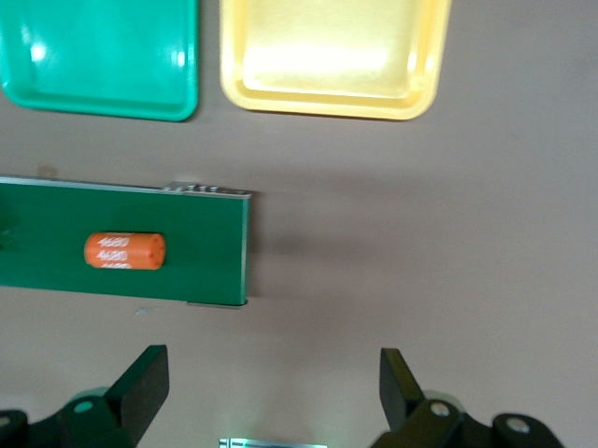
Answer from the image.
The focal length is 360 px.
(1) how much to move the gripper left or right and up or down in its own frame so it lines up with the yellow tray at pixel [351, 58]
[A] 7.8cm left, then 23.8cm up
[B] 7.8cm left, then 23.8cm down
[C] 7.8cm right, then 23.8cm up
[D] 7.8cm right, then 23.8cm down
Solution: C
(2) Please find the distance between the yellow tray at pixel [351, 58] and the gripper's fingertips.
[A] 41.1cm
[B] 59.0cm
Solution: A
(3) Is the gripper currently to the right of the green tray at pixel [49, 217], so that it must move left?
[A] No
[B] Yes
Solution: B
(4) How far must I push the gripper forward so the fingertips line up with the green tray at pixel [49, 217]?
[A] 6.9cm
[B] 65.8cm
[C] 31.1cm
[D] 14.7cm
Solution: C
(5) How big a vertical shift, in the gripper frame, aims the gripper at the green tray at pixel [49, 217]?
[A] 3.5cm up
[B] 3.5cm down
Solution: A
